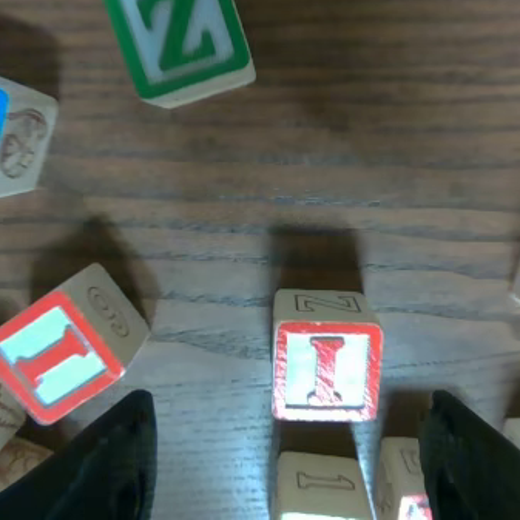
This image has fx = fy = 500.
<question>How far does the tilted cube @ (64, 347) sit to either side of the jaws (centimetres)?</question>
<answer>Left by 5.9 cm</answer>
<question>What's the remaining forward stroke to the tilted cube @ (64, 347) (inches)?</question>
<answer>About 1.5 in</answer>
